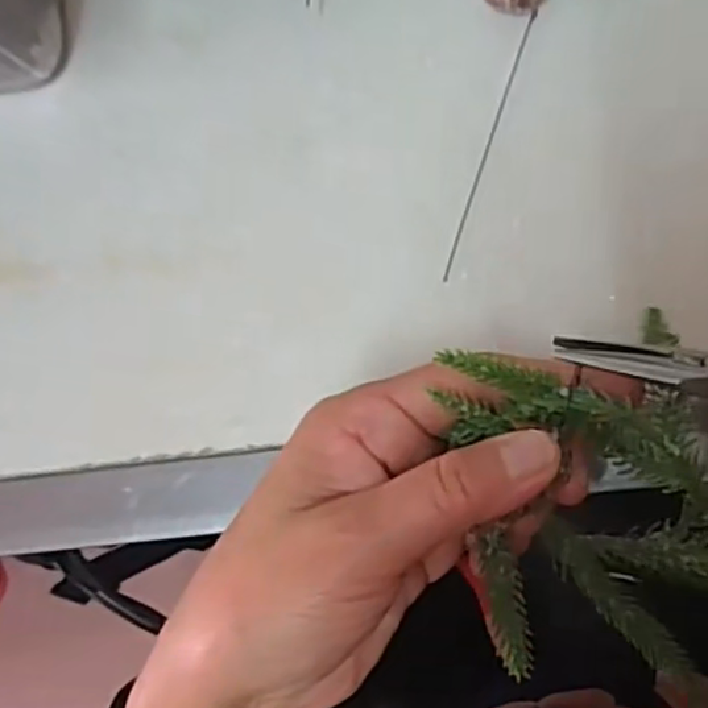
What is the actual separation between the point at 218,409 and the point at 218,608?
0.114 m

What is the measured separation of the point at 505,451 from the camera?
216mm

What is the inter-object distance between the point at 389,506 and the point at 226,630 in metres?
0.054

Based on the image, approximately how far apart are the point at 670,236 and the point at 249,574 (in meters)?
0.185

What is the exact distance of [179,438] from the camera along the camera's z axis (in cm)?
33.0

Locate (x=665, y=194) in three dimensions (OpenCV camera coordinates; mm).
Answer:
(110, -55, 298)

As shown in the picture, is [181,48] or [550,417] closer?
[550,417]

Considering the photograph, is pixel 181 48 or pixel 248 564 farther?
pixel 181 48

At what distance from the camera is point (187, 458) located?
331 mm

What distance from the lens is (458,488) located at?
211 mm

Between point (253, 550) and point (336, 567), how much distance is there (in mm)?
23

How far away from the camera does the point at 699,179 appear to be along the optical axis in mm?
295

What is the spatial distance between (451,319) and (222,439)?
0.096 metres

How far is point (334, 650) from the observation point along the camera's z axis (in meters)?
0.222

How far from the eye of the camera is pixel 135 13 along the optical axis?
35.4cm

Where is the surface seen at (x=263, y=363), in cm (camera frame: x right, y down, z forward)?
(-3.1, 0.5, 32.5)

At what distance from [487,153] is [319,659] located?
187 mm

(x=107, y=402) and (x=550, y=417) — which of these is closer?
(x=550, y=417)

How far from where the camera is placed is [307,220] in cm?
32.7

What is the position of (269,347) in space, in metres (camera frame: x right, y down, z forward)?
(-0.029, -0.001, 0.325)

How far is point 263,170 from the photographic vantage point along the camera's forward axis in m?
0.333
